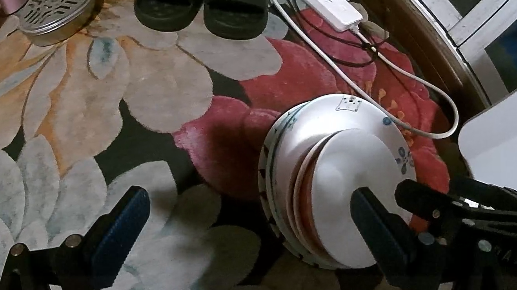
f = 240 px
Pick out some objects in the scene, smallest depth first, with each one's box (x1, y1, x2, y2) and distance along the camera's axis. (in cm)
1. white plate: [258, 103, 336, 269], 19.7 cm
2. white plate: [269, 94, 416, 223], 25.7 cm

